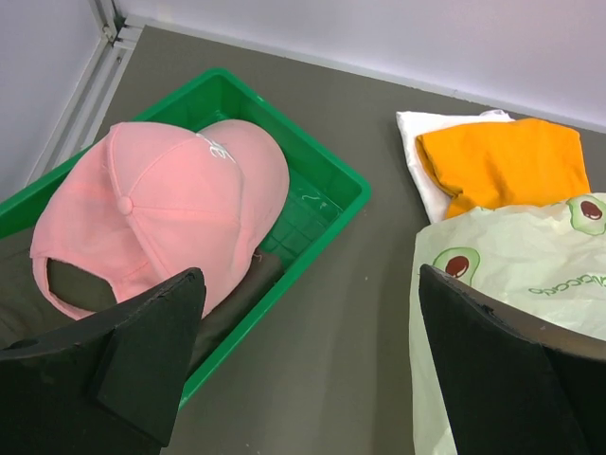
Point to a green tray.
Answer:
(322, 171)

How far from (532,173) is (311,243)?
1.028 feet

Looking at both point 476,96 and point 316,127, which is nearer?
point 316,127

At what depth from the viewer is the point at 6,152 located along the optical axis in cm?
40.7

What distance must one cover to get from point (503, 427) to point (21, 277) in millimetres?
384

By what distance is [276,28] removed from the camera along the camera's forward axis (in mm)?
555

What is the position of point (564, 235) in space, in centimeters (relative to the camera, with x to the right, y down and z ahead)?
(23.8, 0.7, 34.0)

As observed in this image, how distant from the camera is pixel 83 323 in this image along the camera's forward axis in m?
0.088

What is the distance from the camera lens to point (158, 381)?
10.5 centimetres

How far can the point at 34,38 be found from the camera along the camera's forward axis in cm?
42.3

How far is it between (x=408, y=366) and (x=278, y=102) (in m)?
0.380

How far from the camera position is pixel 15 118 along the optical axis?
41.2 cm

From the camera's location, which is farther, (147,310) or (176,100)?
(176,100)

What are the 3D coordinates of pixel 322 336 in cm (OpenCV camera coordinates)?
(1.6, 11.6, 39.9)

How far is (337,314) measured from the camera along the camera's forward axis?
411 millimetres

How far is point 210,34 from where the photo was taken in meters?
0.564

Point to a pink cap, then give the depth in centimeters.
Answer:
[162, 203], 29.5 centimeters

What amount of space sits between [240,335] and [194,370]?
0.048 meters

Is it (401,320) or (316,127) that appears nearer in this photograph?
(401,320)
